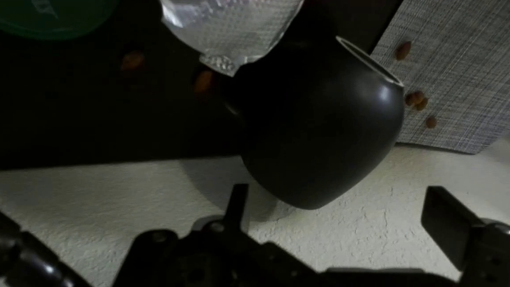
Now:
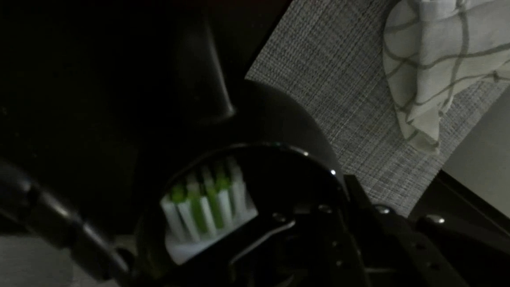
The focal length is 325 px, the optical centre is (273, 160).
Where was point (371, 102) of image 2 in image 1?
[502, 16]
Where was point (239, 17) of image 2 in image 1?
out of view
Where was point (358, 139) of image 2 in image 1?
[485, 52]
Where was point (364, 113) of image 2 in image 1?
[494, 28]
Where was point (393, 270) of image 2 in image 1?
on the gripper
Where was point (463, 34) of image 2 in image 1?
out of view
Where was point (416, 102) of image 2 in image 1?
out of view
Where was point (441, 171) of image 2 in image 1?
out of view
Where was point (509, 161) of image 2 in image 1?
out of view
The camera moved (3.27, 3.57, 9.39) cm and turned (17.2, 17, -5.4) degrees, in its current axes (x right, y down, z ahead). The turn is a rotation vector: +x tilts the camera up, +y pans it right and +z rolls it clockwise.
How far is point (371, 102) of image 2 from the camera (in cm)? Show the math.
Match in image 1: (502, 16)
Lens distortion: small
Corrected for the turn = (502, 16) rotated by (-17.2, -17, 5.4) degrees = (375, 147)
Disparity in y = 147 - 102 = 45 px
Pixels from centre = 147 - 160 = -13 px
Depth = (focal length * move down - pixels from centre * move ahead) / disparity = (325 * 3.57 - (-13) * 9.39) / 45 = (1160.25 - (-122.07)) / 45 = 1282.32 / 45 = 28.5 cm
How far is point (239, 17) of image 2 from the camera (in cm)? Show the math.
Match in image 1: out of view, so can't triangulate
Depth by eye ~ 18.6 cm
